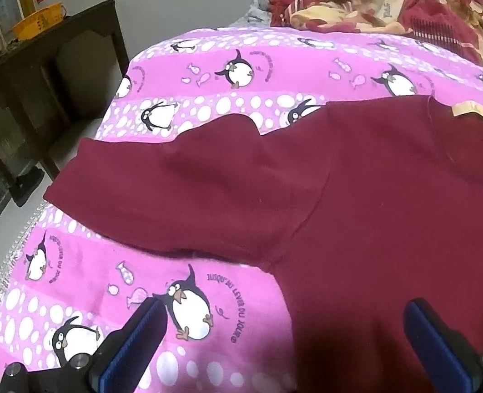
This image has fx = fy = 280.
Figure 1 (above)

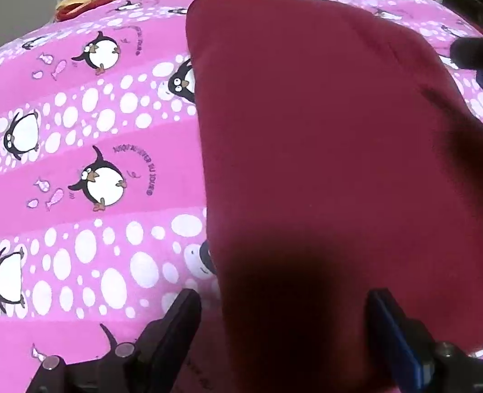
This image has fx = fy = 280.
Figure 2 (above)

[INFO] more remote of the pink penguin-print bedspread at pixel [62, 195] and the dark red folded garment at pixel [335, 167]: The pink penguin-print bedspread
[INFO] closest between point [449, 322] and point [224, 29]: Point [449, 322]
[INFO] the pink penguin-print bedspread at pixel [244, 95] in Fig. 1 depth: 314 mm
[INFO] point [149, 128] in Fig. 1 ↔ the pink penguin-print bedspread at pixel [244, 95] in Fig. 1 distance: 122 mm
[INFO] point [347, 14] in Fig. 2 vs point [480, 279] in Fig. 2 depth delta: 70 mm
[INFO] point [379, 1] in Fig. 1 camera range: 519 mm
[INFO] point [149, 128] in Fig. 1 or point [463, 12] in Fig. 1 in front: Point [149, 128] in Fig. 1
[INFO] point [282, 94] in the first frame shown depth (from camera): 300 mm
